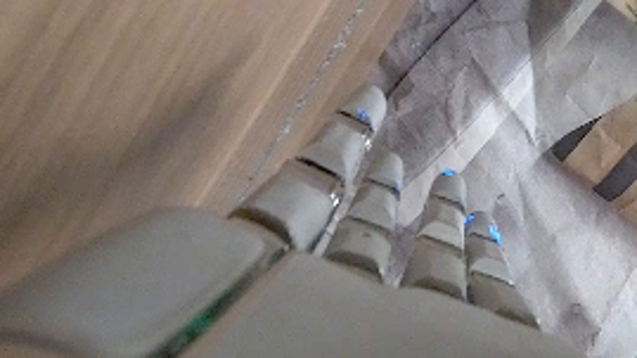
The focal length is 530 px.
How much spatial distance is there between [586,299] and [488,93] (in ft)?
0.851

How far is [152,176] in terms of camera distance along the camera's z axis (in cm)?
20.8

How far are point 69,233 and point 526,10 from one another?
0.517 metres

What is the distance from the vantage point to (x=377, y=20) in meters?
0.419

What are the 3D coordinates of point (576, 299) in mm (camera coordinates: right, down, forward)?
(305, 136, 582)

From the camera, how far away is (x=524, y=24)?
0.562m

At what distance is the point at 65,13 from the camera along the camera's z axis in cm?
11.5

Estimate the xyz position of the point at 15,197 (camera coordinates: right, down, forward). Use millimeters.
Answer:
(-63, 3, 143)

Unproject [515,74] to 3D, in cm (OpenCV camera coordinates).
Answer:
(22.3, -11.1, 57.1)

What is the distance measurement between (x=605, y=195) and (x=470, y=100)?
19.8cm

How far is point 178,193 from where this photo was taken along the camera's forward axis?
0.248 meters

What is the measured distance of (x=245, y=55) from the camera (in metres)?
0.210

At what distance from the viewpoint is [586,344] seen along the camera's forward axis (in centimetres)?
58.1

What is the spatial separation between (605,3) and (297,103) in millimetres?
379

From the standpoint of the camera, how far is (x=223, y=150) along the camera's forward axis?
0.266m

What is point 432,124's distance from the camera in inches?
22.85
